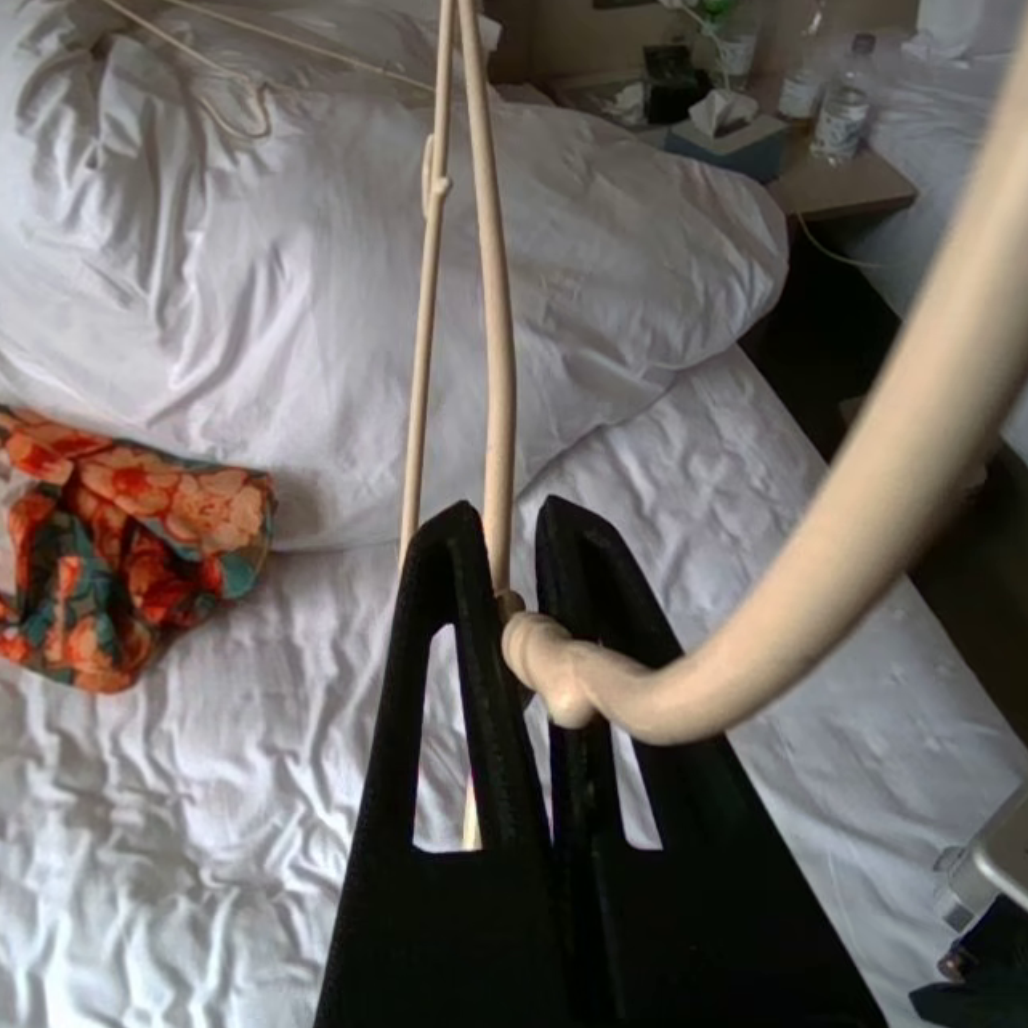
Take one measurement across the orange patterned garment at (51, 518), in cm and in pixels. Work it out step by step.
Actual span ≈ 22.2 cm
Edges: (14, 661), (75, 430)
Apparent span = √((75 - 14)² + (661 - 430)²) = 239 px
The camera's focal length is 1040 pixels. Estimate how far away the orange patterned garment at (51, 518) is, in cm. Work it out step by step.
Distance from the camera = focal length × actual span / apparent span = 1040 × 22.2 / 239 = 96.6 cm
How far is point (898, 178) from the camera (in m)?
1.682
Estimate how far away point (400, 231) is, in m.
0.951
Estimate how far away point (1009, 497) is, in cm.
188.2
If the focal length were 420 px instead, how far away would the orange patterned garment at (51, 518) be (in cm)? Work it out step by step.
Distance from the camera = focal length × actual span / apparent span = 420 × 22.2 / 239 = 39.0 cm
